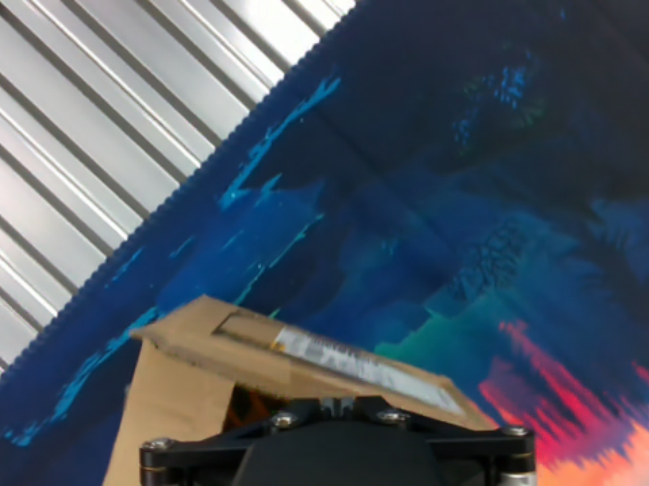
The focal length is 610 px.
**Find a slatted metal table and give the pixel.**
x=39, y=161

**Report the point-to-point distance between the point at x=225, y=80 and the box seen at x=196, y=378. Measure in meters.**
0.254

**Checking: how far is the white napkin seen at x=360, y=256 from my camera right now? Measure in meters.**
No white napkin visible.

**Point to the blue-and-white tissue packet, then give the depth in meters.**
Not in view.

